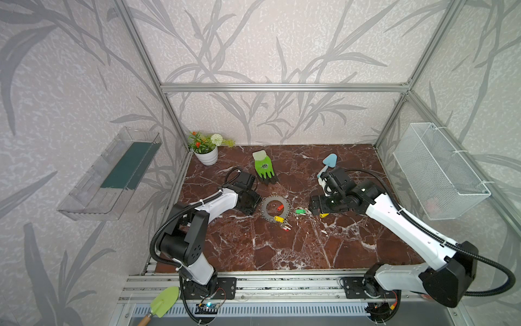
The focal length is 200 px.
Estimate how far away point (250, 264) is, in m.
0.811
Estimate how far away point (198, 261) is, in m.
0.552
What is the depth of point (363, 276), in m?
0.687
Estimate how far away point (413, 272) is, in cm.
51.0
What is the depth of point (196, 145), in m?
1.023
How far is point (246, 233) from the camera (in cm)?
88.8
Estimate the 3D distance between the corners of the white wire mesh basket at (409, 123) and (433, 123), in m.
0.095
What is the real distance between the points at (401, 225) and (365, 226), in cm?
49.0
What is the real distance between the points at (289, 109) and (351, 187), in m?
0.631
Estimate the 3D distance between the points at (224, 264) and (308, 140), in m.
0.819
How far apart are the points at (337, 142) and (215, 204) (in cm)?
94.6
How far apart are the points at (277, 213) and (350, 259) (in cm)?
36.3
